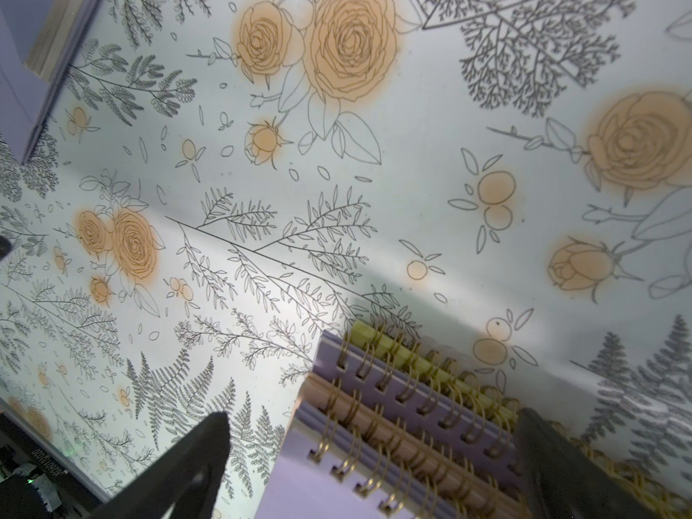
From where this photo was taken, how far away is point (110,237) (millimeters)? About 202 millimeters.
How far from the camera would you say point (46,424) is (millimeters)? That's 304 millimeters.
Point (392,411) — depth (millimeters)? Depth: 107 millimeters.
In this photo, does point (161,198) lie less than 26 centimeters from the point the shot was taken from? Yes.
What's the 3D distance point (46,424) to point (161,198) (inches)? Looks like 11.4 inches.
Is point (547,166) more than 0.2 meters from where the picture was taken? No.
